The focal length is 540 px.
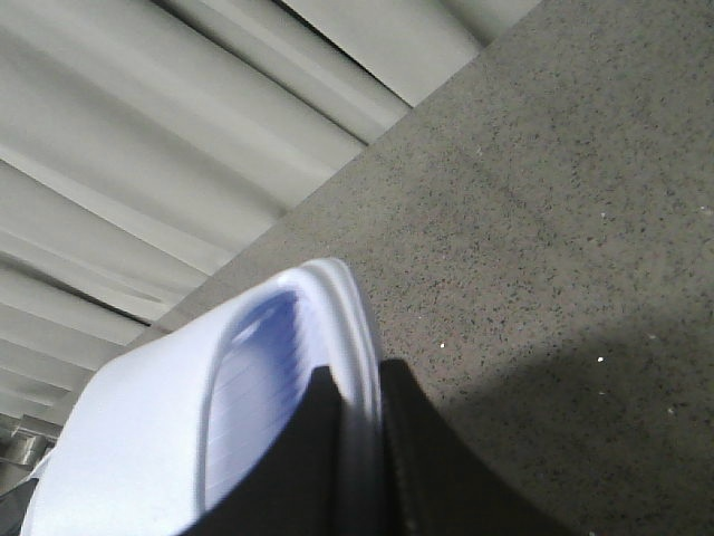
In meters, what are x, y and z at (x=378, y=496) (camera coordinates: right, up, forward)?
(0.003, -0.038, 0.087)

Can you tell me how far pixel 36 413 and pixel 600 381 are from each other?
1.261 metres

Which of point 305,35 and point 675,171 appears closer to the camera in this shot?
point 675,171

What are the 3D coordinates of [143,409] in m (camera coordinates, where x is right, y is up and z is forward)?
(-0.065, -0.045, 0.163)

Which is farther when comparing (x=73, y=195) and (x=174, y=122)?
(x=73, y=195)

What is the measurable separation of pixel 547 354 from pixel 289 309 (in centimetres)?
21.0

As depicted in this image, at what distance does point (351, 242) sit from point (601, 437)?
0.335 m

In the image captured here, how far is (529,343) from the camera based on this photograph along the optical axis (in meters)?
0.331

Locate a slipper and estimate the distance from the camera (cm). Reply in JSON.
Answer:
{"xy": [258, 381], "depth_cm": 15.9}

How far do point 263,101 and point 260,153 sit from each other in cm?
8.6

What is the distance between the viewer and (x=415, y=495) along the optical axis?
6.8 cm

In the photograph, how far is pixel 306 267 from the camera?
0.449ft

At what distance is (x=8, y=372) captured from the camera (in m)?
1.073

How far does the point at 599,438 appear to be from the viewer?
27.1 centimetres

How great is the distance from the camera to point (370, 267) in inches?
20.15

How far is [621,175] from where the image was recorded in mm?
337

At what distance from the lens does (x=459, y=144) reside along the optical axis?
49.5cm

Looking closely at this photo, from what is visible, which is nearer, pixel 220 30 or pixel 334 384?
pixel 334 384
